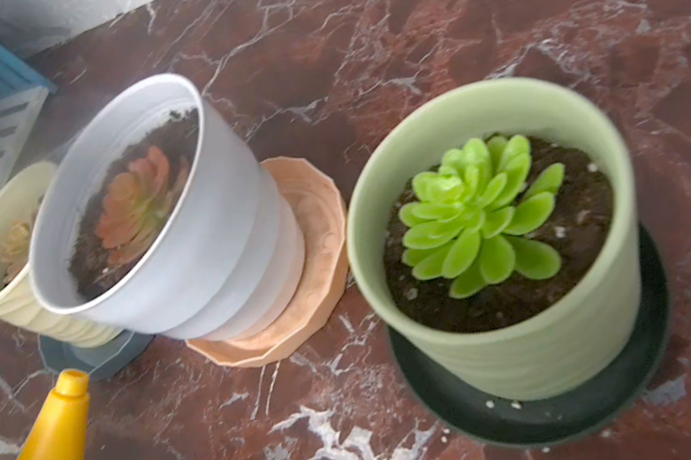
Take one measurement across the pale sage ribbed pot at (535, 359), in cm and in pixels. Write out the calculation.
Actual size ~ 10.0 cm
Edge pixels: (347, 245), (636, 234)
Size in the image = sqrt((636 - 347)**2 + (245 - 234)**2) = 289 px
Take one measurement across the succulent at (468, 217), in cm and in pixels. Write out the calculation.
Actual size ~ 5.8 cm
Edge pixels: (403, 222), (551, 212)
Size in the image = sqrt((551 - 403)**2 + (222 - 212)**2) = 148 px
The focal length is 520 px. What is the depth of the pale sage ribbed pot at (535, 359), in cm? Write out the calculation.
Depth = focal length * actual size / size in the image = 520 * 10.0 / 289 = 18.0 cm
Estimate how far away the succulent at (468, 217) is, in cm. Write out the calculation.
Depth = focal length * actual size / size in the image = 520 * 5.8 / 148 = 20.4 cm
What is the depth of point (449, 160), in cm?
21.9
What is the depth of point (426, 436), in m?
0.26
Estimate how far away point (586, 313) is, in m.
0.17
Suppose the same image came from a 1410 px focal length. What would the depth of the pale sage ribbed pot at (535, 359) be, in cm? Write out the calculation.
Depth = focal length * actual size / size in the image = 1410 * 10.0 / 289 = 48.8 cm
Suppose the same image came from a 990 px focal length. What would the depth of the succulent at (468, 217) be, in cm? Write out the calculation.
Depth = focal length * actual size / size in the image = 990 * 5.8 / 148 = 38.8 cm
